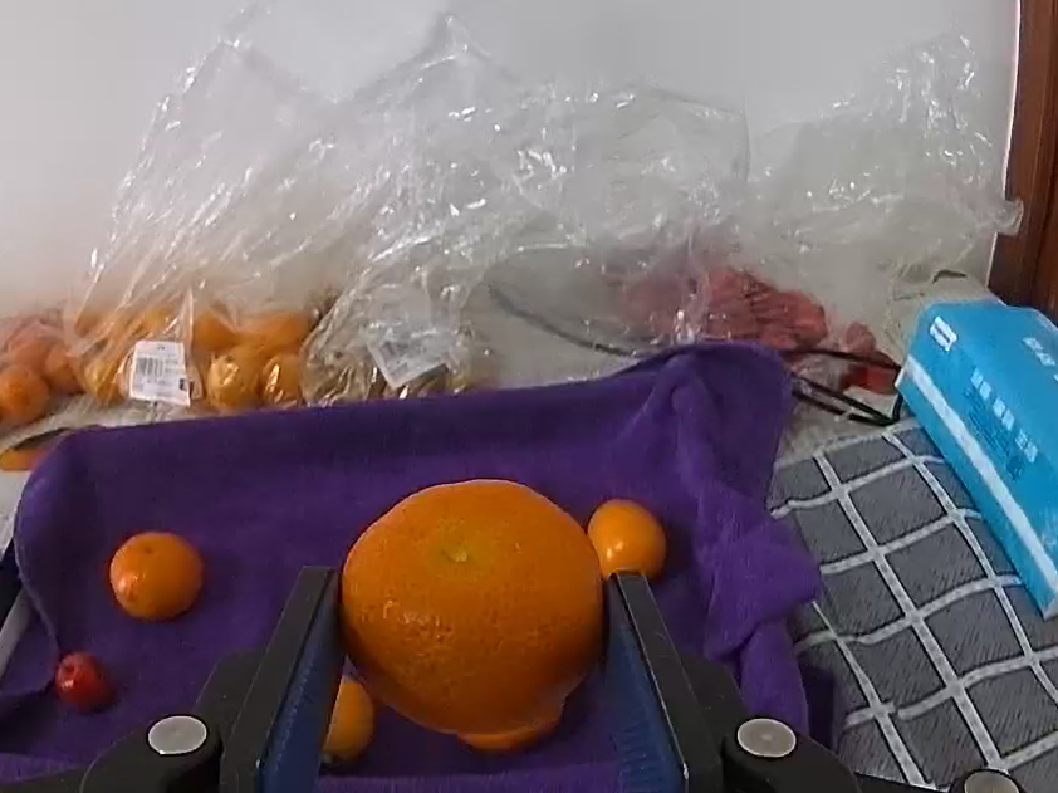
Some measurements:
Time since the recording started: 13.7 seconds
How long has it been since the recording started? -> 13.7 seconds
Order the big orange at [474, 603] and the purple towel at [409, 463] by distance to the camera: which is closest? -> big orange
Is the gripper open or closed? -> The gripper is partly open, with its jaws around an orange fruit.
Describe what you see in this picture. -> A gripper is over a purple cloth with several pieces of fruit, with clear plastic bags behind it and a blue package on a grey checked cloth to the right.
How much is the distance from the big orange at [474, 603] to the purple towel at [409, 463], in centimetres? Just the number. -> 28.0
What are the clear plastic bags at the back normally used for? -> They are normally used for holding and carrying things.
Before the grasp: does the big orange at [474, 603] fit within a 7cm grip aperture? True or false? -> True
